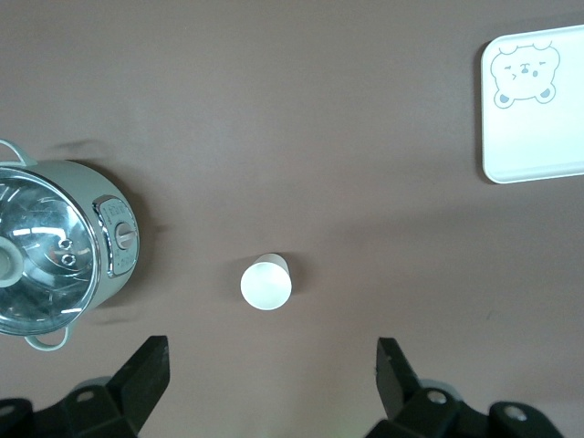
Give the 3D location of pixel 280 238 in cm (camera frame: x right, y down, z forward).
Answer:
(-2.4, 2.7, 60.5)

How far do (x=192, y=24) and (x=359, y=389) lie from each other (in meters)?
0.686

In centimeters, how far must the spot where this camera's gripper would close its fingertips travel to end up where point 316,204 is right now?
44.0

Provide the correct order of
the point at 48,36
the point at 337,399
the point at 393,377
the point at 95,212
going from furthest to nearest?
the point at 337,399 > the point at 48,36 > the point at 95,212 > the point at 393,377

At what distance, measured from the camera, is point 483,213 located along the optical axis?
0.585 meters

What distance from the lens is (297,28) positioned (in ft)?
1.765

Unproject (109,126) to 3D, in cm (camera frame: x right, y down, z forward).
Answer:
(-30.5, -15.9, 57.6)

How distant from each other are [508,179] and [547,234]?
0.123m

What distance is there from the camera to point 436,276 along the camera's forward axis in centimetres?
61.0

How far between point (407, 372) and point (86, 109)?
2.082 ft

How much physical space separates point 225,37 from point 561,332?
0.759m

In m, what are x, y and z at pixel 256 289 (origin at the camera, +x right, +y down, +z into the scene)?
(-0.057, 0.099, 0.528)

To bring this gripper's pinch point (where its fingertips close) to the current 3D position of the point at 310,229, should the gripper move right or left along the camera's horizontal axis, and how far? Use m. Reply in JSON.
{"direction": "right", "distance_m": 0.037}

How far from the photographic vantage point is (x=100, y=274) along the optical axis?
49.3cm

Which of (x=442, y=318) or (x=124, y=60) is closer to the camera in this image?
(x=124, y=60)

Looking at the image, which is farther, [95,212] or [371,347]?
[371,347]

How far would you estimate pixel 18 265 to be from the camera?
1.503 ft

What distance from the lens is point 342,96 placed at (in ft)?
1.824

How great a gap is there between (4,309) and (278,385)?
1.498 ft

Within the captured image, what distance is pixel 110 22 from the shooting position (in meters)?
0.544

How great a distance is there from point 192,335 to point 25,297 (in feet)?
0.875

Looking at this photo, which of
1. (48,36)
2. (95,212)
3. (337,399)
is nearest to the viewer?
(95,212)

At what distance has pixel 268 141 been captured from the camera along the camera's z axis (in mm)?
573

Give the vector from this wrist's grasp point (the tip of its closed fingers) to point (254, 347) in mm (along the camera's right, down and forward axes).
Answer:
(-64, 165, 483)

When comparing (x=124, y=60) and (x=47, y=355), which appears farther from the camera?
(x=47, y=355)

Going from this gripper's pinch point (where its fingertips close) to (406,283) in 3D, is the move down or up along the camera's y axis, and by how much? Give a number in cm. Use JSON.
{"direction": "down", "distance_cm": 4.3}

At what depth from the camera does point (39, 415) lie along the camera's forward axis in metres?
0.104
